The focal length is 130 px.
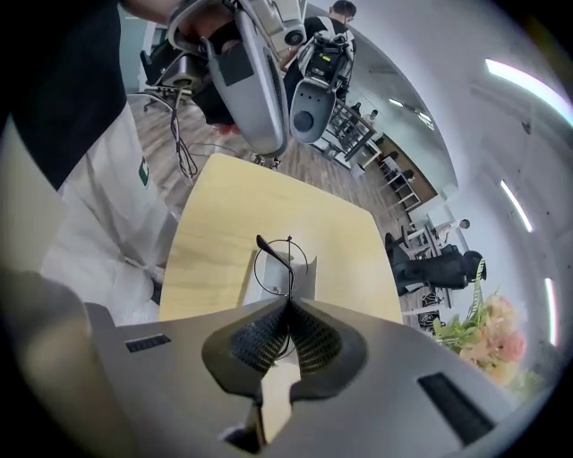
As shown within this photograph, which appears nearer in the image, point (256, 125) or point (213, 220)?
point (256, 125)

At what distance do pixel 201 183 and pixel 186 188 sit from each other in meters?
1.099

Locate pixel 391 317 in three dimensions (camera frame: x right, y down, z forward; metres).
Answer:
(0.315, 0.266, 0.321)

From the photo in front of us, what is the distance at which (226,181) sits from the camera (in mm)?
265

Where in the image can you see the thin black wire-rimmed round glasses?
(280, 265)

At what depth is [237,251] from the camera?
214mm

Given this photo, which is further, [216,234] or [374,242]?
[374,242]

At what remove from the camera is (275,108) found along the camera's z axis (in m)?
0.070

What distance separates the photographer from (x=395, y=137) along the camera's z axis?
13.216 ft

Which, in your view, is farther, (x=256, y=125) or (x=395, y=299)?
(x=395, y=299)

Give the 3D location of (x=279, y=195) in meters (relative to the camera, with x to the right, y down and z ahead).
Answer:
(-0.025, -0.087, 0.321)

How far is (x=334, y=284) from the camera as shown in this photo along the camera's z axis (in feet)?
0.902

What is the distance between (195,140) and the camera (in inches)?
48.60

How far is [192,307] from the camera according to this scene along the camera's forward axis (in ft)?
0.477

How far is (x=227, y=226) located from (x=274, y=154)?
171 mm

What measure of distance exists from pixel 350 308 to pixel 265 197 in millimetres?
313

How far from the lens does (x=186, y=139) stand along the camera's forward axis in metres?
1.179

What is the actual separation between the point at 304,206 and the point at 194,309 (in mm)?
312
